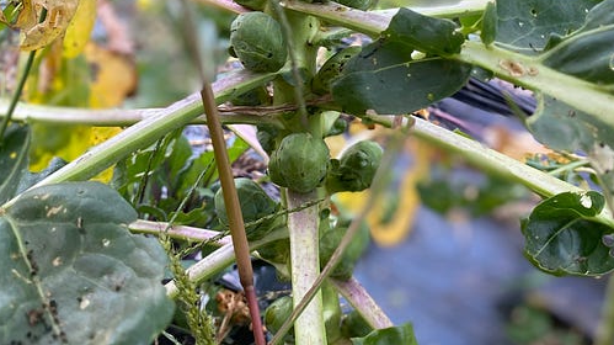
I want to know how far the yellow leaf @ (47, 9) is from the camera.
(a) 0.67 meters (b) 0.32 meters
(a) 0.67 meters
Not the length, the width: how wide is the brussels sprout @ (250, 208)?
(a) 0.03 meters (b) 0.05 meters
(a) 0.03 meters
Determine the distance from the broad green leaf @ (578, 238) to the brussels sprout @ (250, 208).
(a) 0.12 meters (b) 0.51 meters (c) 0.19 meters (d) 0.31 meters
(c) 0.19 meters
